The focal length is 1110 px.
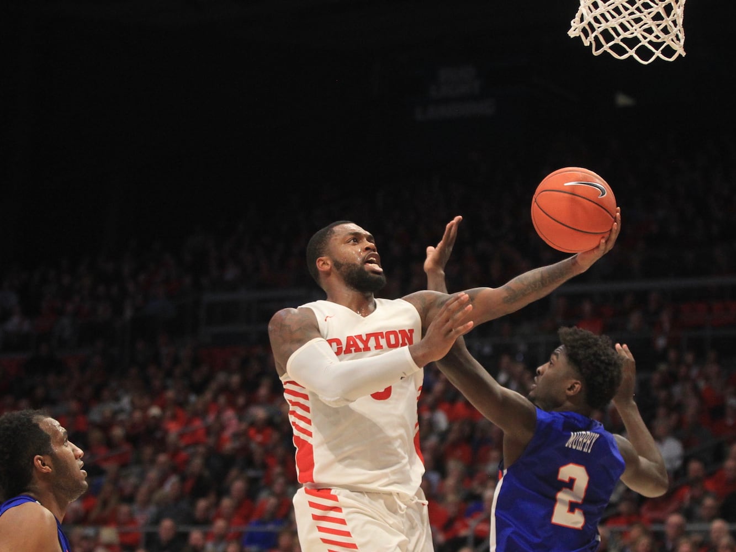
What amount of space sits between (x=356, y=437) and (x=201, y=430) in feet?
31.3

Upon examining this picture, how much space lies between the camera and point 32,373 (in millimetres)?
16880

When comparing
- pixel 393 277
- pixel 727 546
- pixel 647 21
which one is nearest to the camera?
pixel 647 21

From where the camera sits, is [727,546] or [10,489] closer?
[10,489]

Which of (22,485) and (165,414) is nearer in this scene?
(22,485)

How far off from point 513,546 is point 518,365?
7.76m

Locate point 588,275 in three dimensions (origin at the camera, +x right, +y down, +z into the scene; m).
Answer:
(2.98, -0.01, 14.92)

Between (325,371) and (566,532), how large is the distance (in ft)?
4.06

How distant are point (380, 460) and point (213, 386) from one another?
411 inches

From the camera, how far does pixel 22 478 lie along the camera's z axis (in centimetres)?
372

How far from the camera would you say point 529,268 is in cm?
1527

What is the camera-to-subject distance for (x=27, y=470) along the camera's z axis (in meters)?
3.72

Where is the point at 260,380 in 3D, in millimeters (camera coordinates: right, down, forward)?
(-1377, 1339, 14254)

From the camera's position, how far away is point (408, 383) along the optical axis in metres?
4.14

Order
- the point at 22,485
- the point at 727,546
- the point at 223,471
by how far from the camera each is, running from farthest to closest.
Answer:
1. the point at 223,471
2. the point at 727,546
3. the point at 22,485

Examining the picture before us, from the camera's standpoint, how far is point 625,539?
8.55 m

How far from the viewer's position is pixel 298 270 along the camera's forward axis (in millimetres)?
17453

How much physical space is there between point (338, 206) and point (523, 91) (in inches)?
171

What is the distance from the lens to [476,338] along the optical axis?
13851mm

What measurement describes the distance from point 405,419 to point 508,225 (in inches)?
527

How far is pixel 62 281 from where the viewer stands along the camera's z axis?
2075cm

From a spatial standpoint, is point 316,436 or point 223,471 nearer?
point 316,436

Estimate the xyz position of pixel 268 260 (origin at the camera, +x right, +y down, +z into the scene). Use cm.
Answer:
(-174, -27, 1937)
